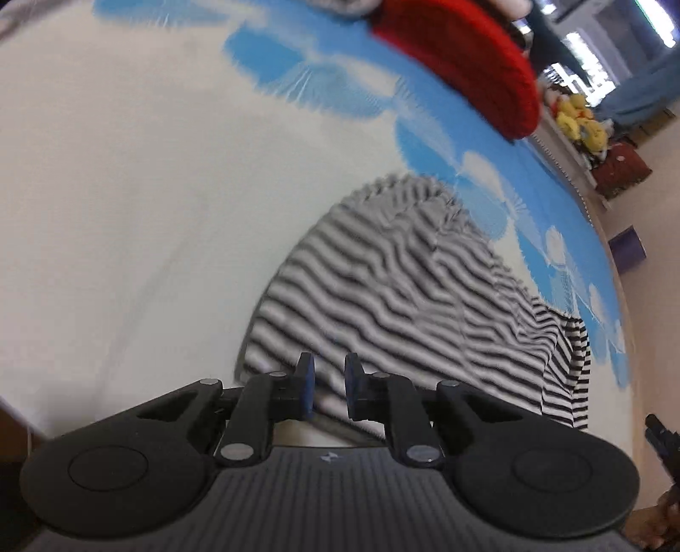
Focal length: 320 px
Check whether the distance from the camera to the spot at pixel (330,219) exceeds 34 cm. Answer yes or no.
No.

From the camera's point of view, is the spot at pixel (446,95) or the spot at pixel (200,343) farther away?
spot at pixel (446,95)

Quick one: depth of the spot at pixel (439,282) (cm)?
25.7

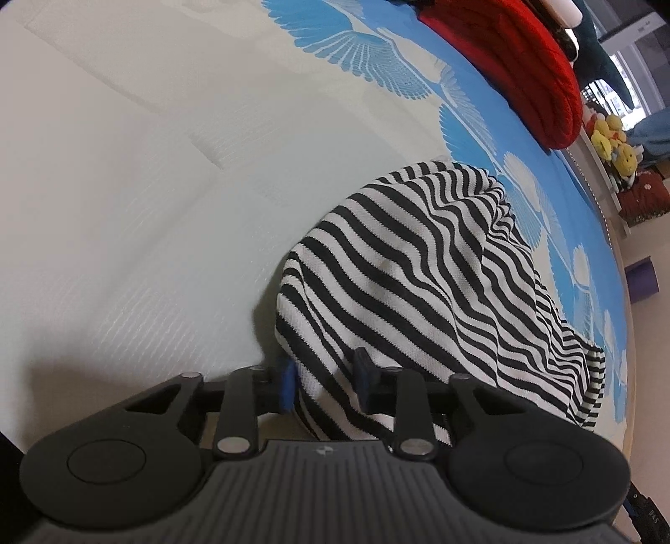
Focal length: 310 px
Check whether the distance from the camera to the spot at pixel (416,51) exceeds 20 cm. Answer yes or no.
Yes.

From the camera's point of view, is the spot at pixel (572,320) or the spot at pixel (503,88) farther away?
spot at pixel (503,88)

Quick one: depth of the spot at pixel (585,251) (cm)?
62.9

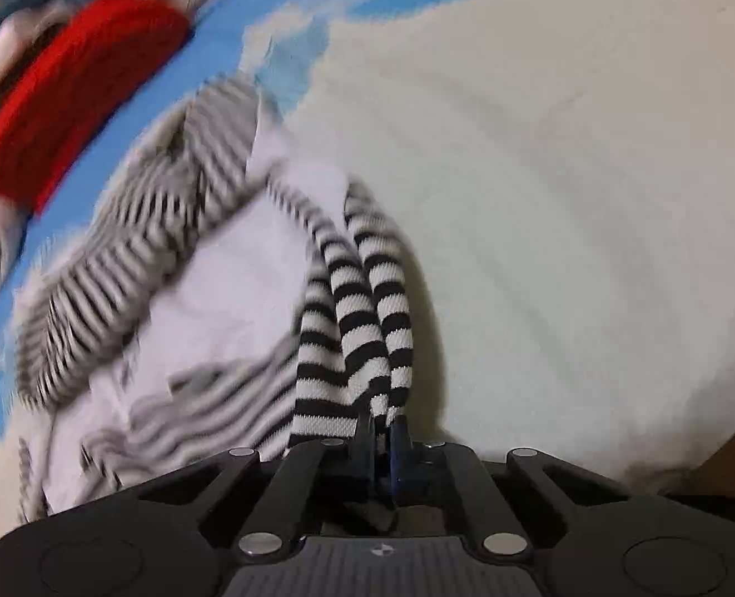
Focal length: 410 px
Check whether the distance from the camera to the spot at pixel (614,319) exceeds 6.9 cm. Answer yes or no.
Yes.

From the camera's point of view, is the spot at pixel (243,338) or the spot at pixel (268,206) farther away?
spot at pixel (268,206)

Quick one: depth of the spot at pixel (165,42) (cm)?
68.7

